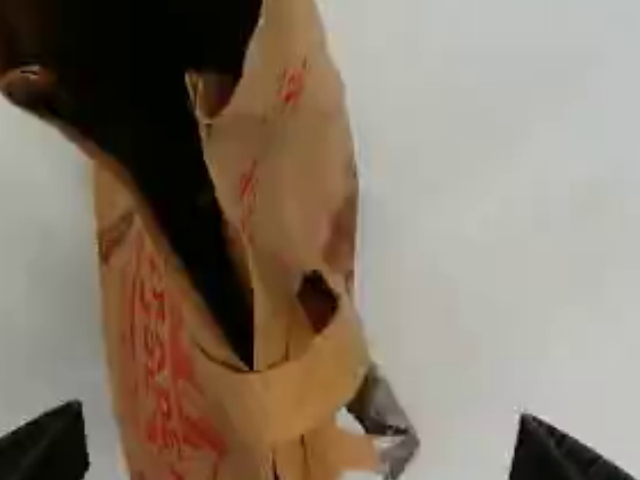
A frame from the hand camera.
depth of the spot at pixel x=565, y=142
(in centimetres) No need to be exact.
47 cm
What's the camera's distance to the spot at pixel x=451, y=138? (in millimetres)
461 mm
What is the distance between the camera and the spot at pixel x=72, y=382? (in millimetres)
452 mm
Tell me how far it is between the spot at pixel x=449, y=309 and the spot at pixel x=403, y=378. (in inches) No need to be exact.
3 in
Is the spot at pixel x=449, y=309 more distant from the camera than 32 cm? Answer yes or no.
yes
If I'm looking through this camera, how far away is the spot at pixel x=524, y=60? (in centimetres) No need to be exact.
46 cm
